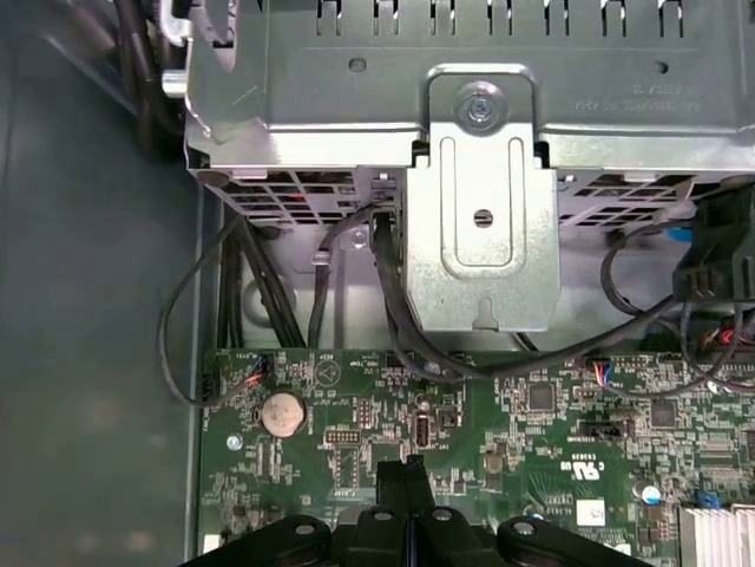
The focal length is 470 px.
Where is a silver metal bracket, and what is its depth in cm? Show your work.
Pixel: (480, 253)
Endpoints: (482, 65), (482, 328)
Size in the image = 328 - 65 = 263 px
True size ≈ 8.6 cm
Depth = focal length · true size / size in the image = 470 · 8.6 / 263 = 15.4 cm
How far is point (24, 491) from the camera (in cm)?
11.7
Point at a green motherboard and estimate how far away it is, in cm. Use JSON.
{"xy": [540, 443], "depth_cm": 22.1}
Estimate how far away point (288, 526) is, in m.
0.105
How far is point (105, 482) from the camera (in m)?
0.151
